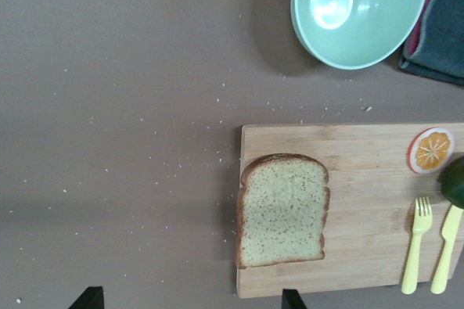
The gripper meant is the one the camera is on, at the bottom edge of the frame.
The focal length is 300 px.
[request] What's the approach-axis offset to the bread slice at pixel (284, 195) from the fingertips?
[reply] Still 18.9 centimetres.
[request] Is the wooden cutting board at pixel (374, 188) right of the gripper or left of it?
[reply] Confirmed: right.
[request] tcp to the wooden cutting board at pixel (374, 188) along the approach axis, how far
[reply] That'd be 21.8 centimetres.
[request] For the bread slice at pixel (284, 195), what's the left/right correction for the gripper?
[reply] Roughly 9.2 centimetres to the right for the bread slice at pixel (284, 195).
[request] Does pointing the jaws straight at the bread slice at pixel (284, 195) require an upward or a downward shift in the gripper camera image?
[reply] Head up to aim at the bread slice at pixel (284, 195).
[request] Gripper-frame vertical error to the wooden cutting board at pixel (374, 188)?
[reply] Should be 3.2 centimetres up.
